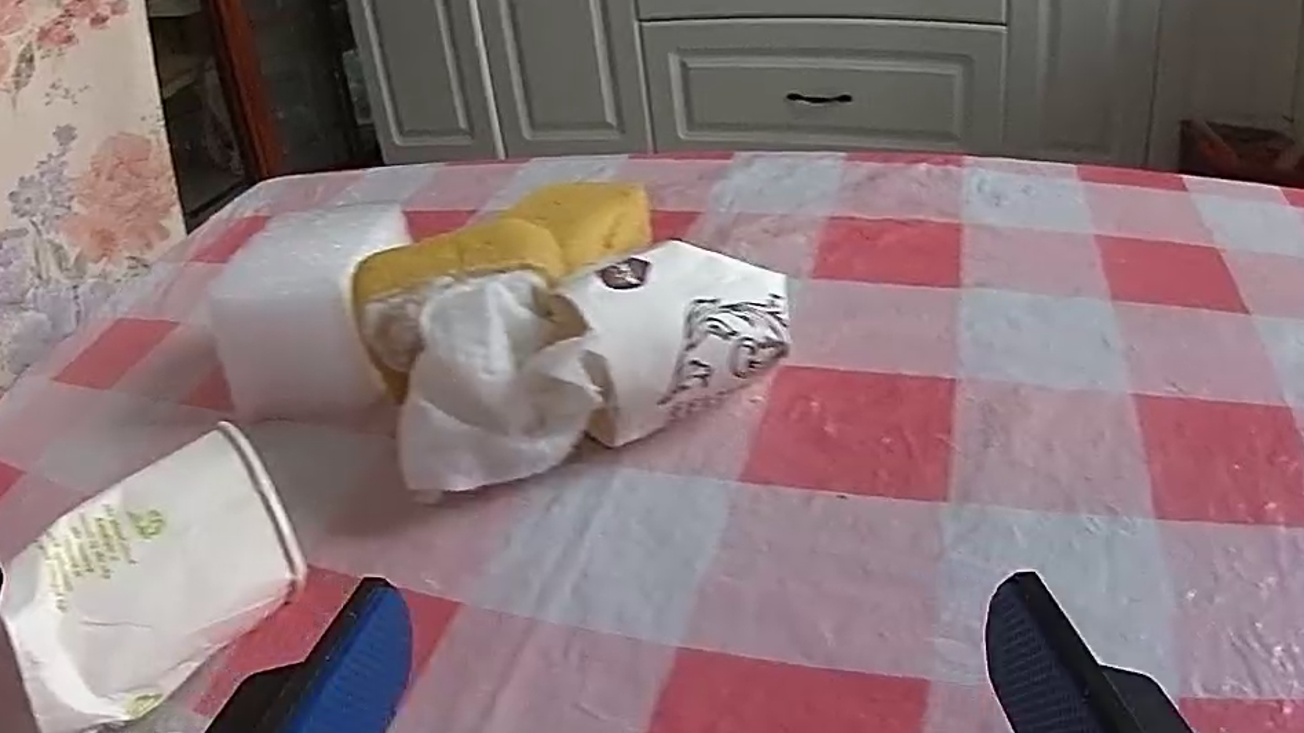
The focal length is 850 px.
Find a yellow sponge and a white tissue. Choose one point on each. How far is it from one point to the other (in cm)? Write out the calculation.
Yellow sponge: at (391, 284), depth ~ 23.7 cm
White tissue: at (284, 327), depth ~ 25.9 cm
Gap across the image ~ 4.9 cm
Depth gap = 25.9 - 23.7 = 2.2 cm
Total distance = sqrt(gap across the image**2 + depth gap**2) = sqrt(4.9**2 + 2.2**2) = 5.4 cm
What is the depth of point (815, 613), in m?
0.19
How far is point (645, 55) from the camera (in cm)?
168.0
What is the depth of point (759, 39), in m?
1.59
